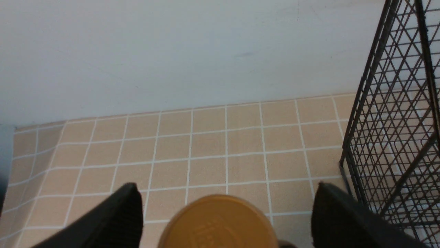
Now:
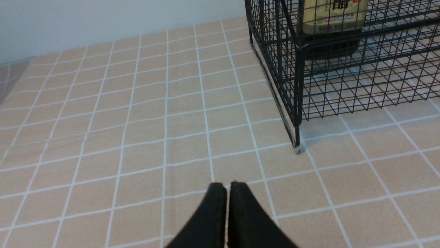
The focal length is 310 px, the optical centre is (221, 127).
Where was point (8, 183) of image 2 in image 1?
out of view
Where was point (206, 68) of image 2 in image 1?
[277, 198]
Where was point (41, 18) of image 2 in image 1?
[74, 86]
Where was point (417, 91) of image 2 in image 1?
out of view
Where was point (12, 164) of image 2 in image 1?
out of view
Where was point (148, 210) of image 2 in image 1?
out of view
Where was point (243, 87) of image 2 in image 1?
out of view
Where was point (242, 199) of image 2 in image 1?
on the gripper
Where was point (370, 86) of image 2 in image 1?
out of view
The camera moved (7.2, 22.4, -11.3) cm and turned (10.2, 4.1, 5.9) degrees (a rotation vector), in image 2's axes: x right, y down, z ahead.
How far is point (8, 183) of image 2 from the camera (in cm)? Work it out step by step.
Same point in image 1: out of view, so can't triangulate
Estimated depth ≈ 33.6 cm
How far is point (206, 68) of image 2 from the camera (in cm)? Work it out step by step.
Same point in image 1: (277, 198)
Lens distortion: small
Without the rotation = (277, 198) rotated by (-10.2, -4.1, -5.9) degrees = (267, 252)
Disparity in y = 252 − 68 = 184 px
Pixels from centre = 252 − 127 = 125 px
Depth = (focal length × move down − pixels from centre × move ahead) ÷ disparity = (310 × 22.4 − 125 × (-11.3)) ÷ 184 = (6944 − (-1412.5)) ÷ 184 = 8356.5 ÷ 184 = 45.4 cm
